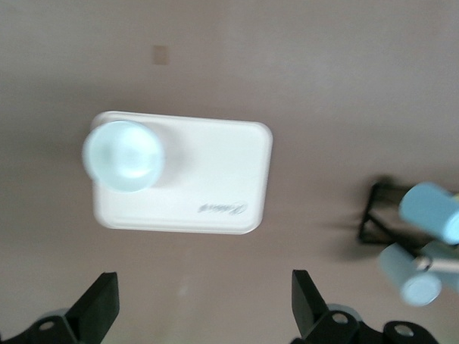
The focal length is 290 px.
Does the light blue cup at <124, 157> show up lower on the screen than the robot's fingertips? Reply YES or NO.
NO
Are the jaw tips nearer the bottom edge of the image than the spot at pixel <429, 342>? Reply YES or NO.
NO
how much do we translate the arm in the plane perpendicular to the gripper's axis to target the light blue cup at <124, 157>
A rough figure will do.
16 cm left, 4 cm up
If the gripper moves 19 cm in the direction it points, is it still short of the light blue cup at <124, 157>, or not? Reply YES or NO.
YES
